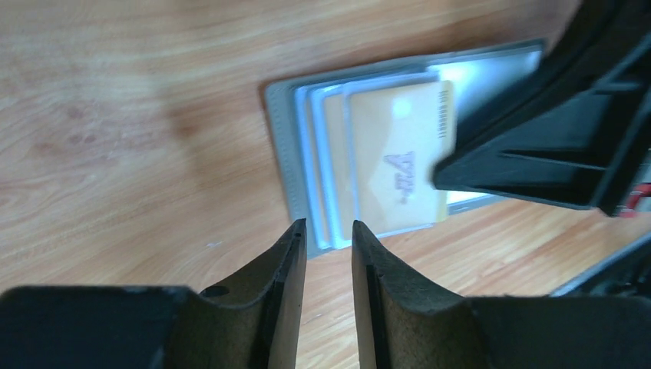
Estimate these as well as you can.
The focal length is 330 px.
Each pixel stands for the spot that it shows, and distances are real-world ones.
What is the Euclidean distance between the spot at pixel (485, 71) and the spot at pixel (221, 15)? I'd say 13.2 centimetres.
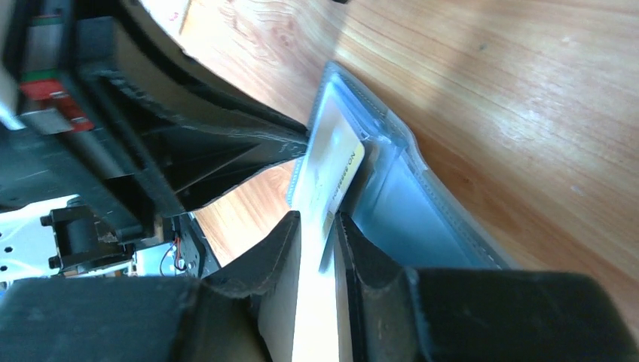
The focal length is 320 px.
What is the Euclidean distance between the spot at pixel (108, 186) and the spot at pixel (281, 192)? I'd say 13.1 centimetres.
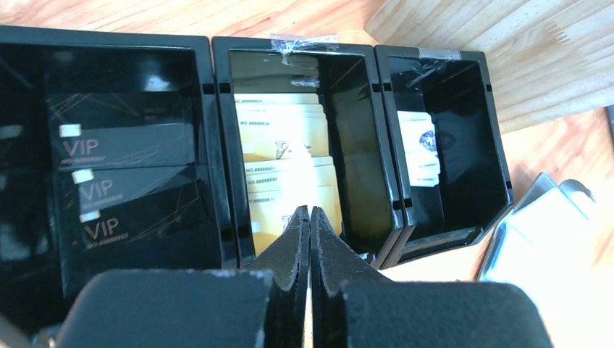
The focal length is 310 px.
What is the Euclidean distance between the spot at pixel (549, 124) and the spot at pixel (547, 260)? I'd say 18.7 centimetres.
